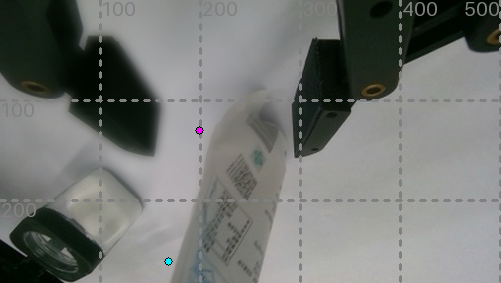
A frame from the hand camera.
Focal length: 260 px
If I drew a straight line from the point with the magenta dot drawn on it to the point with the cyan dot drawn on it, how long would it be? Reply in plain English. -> Somewhere around 22.0 centimetres.
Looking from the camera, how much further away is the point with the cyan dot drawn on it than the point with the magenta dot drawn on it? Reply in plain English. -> It's 12.3 centimetres deeper.
